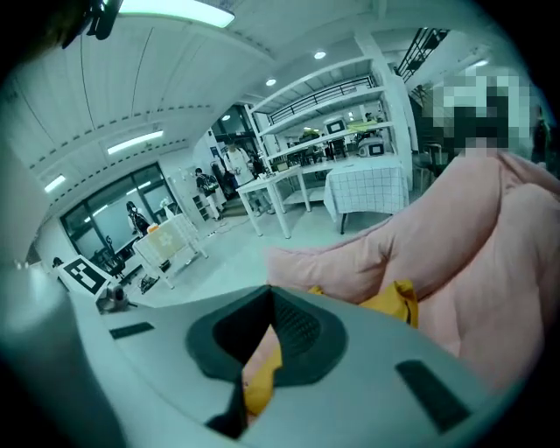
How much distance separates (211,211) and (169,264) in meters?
2.303

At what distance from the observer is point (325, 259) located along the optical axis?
13.82 inches

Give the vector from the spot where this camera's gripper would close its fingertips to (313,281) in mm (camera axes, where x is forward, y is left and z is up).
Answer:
(248, -122, -113)

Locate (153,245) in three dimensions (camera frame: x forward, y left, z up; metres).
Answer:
(1.285, 1.470, -0.268)

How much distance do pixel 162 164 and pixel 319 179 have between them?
4.511 m

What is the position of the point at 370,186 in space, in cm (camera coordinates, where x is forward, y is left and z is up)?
(90.4, -77.6, 29.5)

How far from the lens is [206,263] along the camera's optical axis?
1783 millimetres

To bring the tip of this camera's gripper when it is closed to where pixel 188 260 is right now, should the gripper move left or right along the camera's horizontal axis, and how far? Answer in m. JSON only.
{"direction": "left", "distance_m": 1.492}

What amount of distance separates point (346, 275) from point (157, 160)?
5069 millimetres

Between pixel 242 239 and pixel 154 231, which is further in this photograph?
pixel 242 239

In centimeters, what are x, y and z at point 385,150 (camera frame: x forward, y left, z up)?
(135.3, -152.2, 99.1)

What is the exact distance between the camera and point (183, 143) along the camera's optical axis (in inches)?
137.87

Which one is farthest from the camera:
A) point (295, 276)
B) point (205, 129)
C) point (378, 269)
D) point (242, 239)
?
point (205, 129)

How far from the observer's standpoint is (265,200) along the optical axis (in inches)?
107.80

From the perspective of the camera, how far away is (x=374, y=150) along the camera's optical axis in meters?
1.388

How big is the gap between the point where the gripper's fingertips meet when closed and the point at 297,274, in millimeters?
310

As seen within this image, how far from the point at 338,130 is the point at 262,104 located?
1185 millimetres

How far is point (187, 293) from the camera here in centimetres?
130.7

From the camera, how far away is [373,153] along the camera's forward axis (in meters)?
1.405

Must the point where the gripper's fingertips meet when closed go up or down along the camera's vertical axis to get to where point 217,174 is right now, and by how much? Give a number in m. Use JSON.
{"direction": "up", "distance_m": 1.837}

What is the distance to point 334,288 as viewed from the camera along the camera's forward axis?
0.316 meters

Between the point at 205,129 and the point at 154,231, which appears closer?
the point at 154,231

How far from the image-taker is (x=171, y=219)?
1530 millimetres

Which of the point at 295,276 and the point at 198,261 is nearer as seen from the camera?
the point at 295,276

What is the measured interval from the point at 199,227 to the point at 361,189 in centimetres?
405.4

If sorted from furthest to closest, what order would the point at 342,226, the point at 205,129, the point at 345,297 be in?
1. the point at 205,129
2. the point at 342,226
3. the point at 345,297

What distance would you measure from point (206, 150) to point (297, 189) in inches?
151.38
